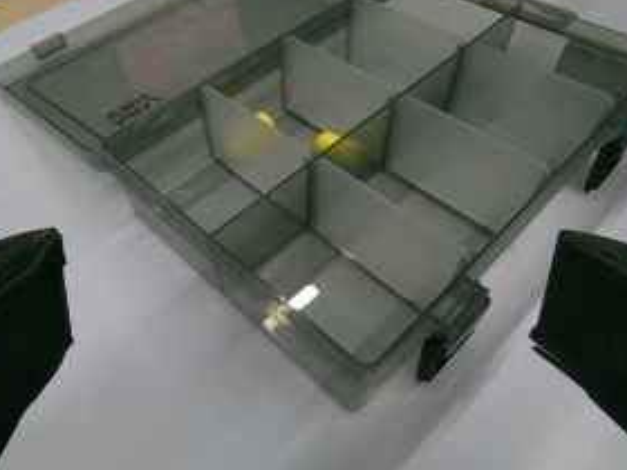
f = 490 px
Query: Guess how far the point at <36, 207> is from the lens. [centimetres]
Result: Estimated at 21.1 centimetres.
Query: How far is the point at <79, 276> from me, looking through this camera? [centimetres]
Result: Close to 18.9 centimetres.
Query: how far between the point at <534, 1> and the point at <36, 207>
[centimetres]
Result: Looks like 25.6 centimetres.
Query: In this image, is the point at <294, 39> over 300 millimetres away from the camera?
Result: nope
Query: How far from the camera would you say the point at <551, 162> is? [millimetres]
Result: Approximately 222 millimetres.
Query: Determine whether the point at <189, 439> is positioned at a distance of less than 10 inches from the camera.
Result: yep
